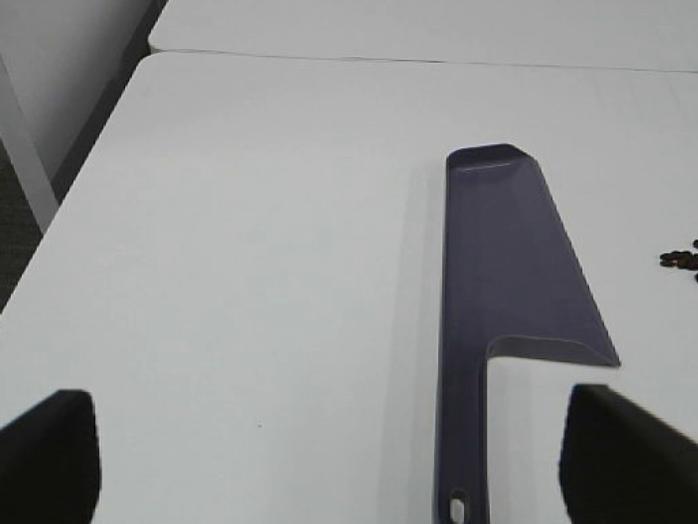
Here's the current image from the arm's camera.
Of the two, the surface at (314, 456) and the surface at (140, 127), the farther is the surface at (140, 127).
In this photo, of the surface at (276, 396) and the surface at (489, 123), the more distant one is the surface at (489, 123).
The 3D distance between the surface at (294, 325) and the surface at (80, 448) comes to 35 cm.
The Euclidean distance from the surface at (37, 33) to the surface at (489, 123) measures 40 cm.
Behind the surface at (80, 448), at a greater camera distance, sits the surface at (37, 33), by 47 cm.
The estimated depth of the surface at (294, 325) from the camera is 46 cm.
